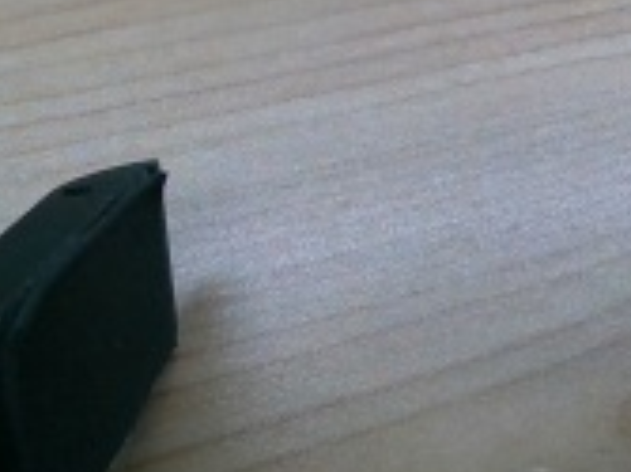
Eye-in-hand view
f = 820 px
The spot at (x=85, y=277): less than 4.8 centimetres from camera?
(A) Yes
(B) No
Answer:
B
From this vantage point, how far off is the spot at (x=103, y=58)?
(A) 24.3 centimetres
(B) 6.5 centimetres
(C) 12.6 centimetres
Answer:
C
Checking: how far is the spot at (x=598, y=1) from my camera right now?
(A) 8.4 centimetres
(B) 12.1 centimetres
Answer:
B
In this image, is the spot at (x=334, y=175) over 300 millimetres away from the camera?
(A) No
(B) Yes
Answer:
A
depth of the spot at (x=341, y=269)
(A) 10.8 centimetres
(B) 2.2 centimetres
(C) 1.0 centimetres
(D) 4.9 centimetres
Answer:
A
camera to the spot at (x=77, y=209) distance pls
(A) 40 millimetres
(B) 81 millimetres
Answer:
B
